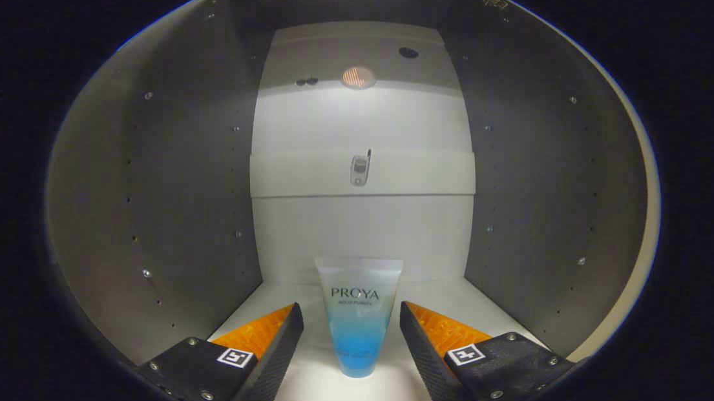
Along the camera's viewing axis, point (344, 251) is 0.294 m out.
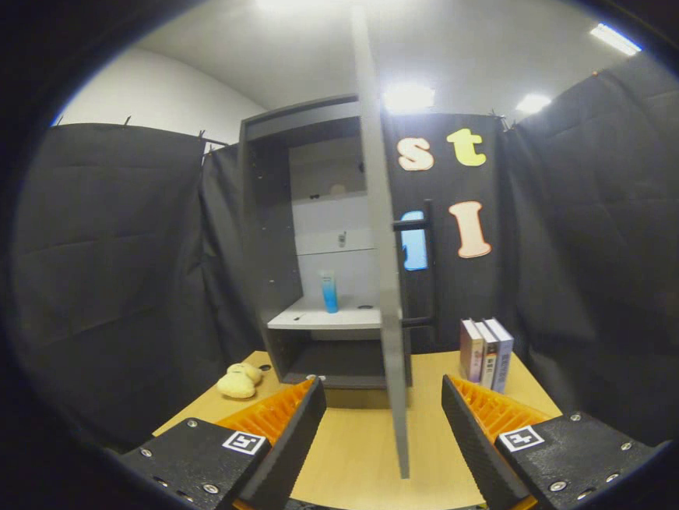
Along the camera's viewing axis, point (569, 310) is 0.665 m out.
